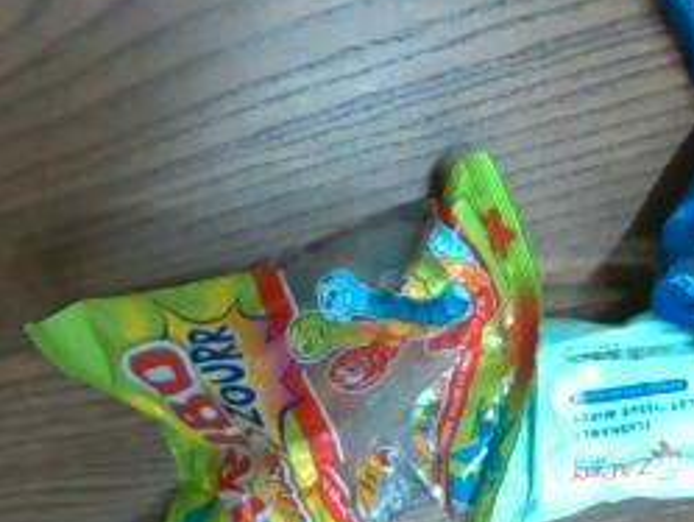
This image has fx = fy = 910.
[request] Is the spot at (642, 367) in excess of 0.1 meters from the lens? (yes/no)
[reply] yes
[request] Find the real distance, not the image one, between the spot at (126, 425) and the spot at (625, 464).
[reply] around 0.18 meters
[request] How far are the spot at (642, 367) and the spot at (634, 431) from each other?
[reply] around 0.02 meters
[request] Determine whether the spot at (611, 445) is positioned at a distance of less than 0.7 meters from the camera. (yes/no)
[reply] yes
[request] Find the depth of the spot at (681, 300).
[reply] around 0.32 meters
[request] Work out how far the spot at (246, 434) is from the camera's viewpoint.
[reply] around 0.29 meters
